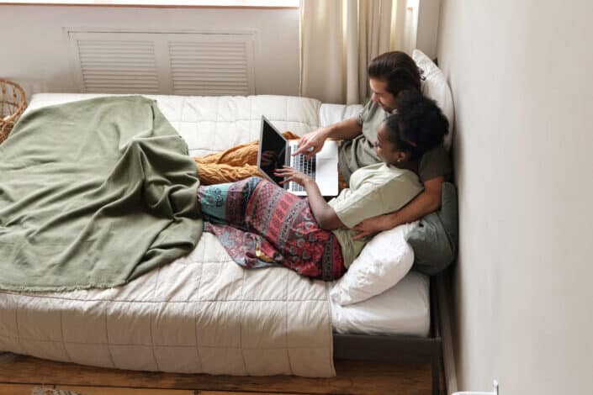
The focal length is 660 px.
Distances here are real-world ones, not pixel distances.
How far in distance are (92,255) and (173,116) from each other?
0.90 meters

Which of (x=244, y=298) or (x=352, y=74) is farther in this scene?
(x=352, y=74)

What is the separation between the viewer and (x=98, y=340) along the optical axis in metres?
2.05

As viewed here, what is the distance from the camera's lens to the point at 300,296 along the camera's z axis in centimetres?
207

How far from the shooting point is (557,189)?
0.97 meters

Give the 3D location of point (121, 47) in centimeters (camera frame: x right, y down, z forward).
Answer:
(-84, -72, 320)

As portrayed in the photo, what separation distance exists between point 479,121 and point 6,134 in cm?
224

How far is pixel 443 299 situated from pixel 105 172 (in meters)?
1.33

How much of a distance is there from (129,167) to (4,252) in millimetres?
519

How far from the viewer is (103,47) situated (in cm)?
320

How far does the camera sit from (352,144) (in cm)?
251

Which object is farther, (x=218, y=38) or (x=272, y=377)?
(x=218, y=38)

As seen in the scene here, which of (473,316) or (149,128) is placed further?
(149,128)

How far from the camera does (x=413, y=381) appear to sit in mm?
2156

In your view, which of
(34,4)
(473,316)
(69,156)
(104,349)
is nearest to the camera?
(473,316)

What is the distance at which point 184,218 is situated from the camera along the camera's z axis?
2.32 m

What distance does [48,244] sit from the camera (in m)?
2.20

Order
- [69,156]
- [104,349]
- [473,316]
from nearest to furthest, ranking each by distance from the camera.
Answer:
[473,316] → [104,349] → [69,156]

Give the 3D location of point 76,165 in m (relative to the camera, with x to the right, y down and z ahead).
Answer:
(-0.84, -0.12, 2.53)

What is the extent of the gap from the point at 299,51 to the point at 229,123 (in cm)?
60

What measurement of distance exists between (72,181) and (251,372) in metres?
0.99

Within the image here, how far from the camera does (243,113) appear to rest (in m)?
2.87

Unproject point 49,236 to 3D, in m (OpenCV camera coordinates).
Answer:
(-0.83, 0.13, 2.22)
